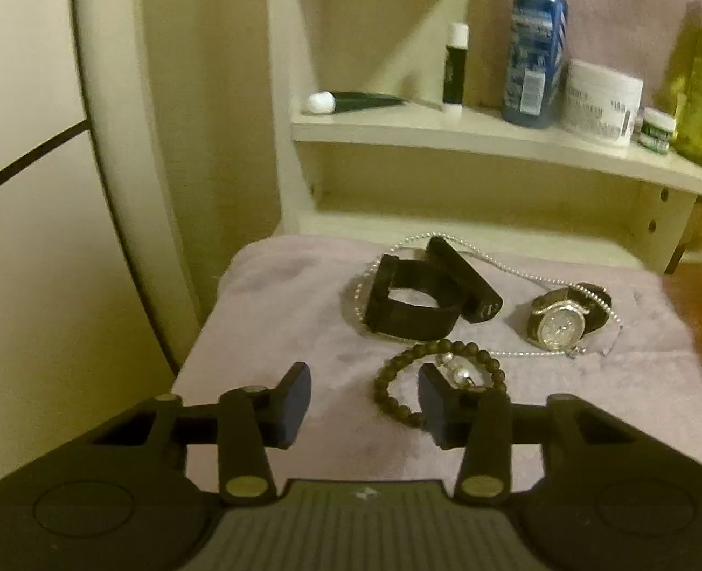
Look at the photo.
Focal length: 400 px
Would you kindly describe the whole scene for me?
A dark two-fingered gripper is in the foreground, above a pale pinkish cloth. On the cloth are a beaded bracelet, a watch, a black band-like item and a thin beaded chain. Behind them, a cream shelf unit holds tubes, a bottle and jars.
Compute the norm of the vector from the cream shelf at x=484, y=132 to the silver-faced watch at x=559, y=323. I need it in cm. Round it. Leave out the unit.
13
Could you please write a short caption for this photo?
A robot gripper faces a few accessories laid out on a soft cloth in front of a shelf.
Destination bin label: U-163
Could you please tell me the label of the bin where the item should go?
The item should go in the bin labelled U-163.
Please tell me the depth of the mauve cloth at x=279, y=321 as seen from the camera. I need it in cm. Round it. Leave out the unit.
23
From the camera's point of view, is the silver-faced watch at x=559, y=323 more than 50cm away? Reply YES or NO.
NO
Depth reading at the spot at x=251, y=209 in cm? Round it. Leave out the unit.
40
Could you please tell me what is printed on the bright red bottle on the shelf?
The bottle is blue, not red.
